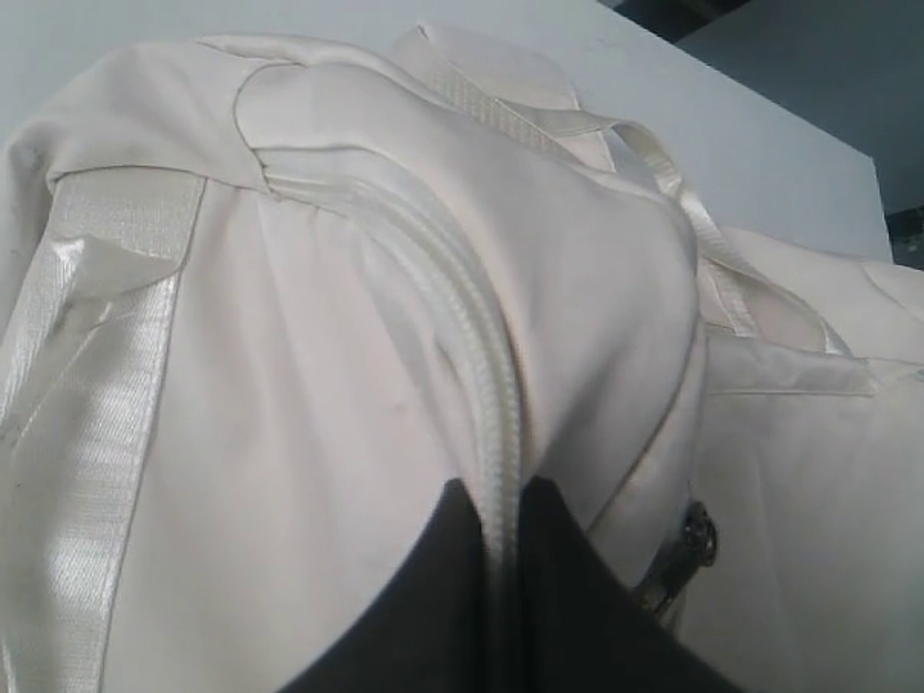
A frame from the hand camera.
[request] Sideways direction to move the gripper away from the bag at 219,394?
[reply] right
[request] Considering only the image, should the strap at 83,348 be slid left or right to align with the gripper?
[reply] right
